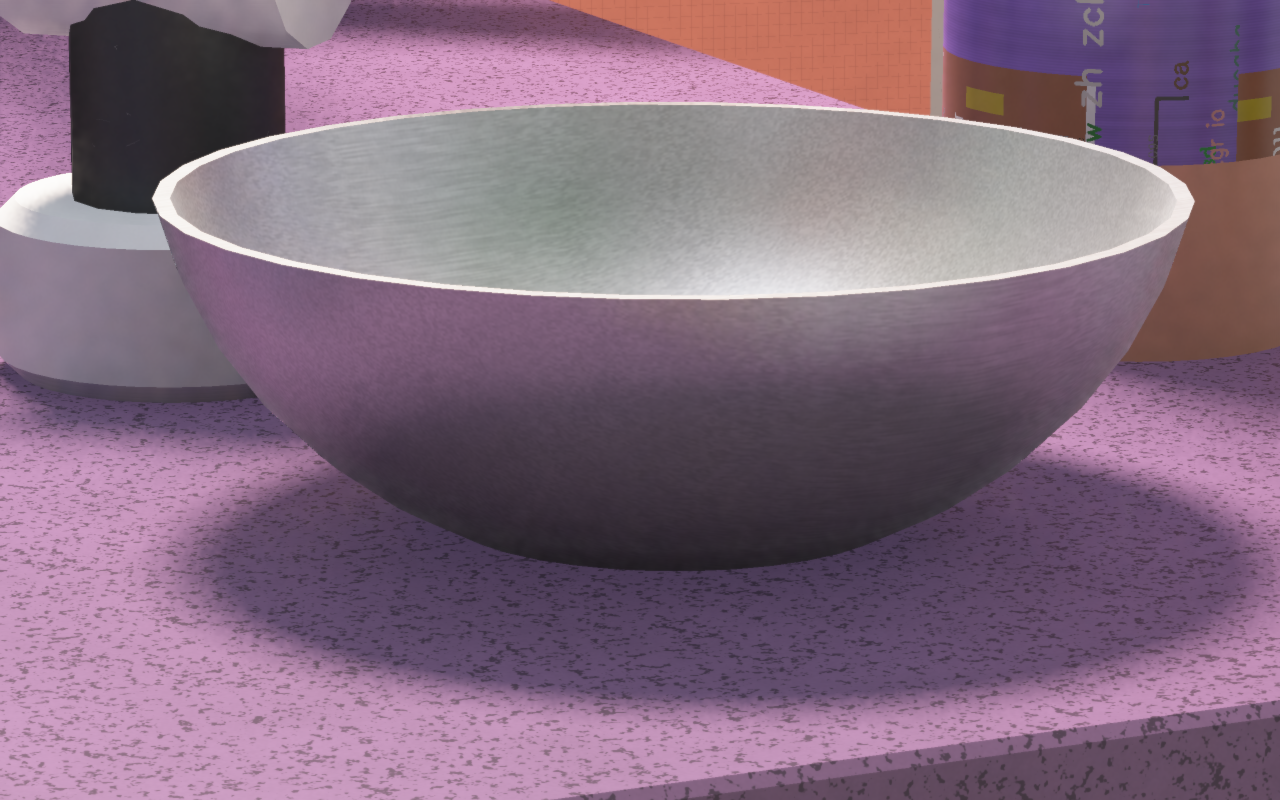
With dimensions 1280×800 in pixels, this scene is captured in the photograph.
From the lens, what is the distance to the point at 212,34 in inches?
39.91

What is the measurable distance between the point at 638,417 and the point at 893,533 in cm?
7.8

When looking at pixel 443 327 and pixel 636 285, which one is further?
pixel 636 285

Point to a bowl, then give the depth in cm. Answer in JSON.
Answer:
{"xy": [673, 378], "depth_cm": 84.0}

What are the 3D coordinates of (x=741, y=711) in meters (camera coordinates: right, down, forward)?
(0.016, 0.048, 0.814)

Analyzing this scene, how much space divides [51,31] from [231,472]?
11.8 centimetres

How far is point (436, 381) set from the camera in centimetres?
85.2

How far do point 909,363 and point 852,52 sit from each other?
119.20 inches

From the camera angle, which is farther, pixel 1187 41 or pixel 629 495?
pixel 1187 41

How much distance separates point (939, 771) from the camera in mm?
794

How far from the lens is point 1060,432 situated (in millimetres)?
995

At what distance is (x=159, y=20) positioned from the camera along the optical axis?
1.01m

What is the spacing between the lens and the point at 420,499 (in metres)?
0.89

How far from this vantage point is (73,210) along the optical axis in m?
1.02

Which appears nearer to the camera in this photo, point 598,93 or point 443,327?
point 443,327

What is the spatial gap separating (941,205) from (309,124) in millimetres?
357

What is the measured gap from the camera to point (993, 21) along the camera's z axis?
1052 millimetres

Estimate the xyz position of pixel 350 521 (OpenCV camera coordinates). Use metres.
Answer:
(-0.051, 0.021, 0.928)
